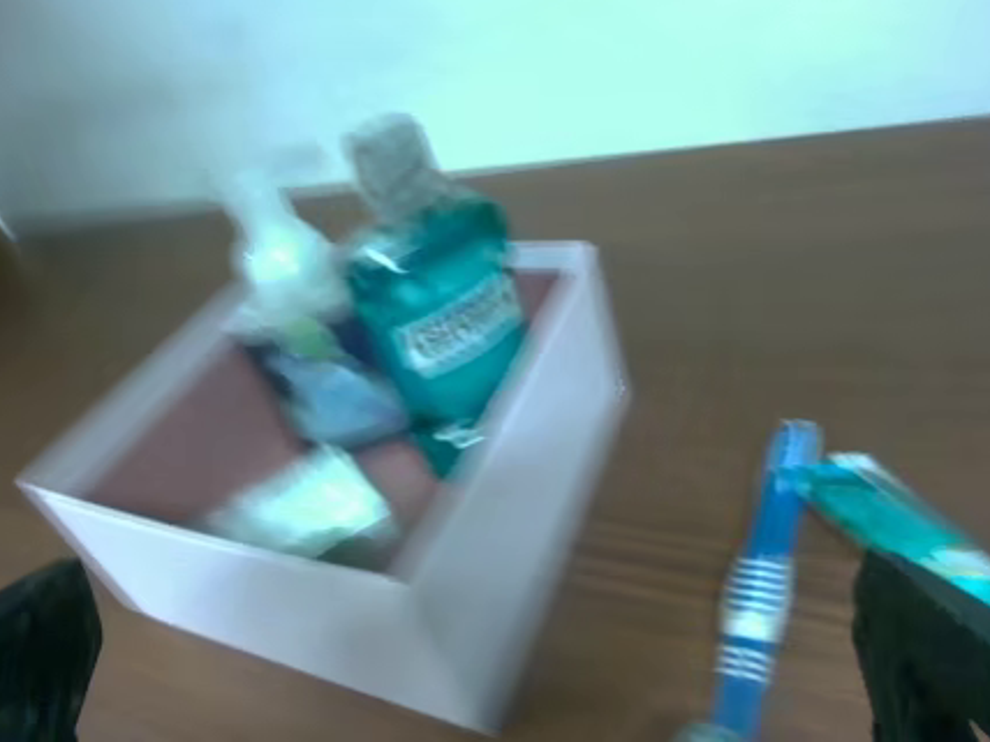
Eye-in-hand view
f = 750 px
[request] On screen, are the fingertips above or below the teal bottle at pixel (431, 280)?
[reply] In the photo, the fingertips are below the teal bottle at pixel (431, 280).
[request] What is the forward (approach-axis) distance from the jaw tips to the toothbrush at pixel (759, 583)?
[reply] About 5.7 inches along the axis.
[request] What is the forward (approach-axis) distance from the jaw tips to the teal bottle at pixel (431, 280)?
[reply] About 8.8 inches along the axis.
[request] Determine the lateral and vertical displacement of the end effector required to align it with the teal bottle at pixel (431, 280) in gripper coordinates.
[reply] Move 0.5 inches to the left and 1.7 inches down.
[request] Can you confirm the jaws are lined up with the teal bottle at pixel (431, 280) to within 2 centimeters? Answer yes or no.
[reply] No.
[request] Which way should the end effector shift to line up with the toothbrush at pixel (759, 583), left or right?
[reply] Right, no doubt.
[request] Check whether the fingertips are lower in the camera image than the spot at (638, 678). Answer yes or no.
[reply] No.
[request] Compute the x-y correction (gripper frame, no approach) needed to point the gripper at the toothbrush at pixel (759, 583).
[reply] To center the toothbrush at pixel (759, 583) on the tool axis, the gripper moves 4.4 inches to the right and 5.3 inches down.
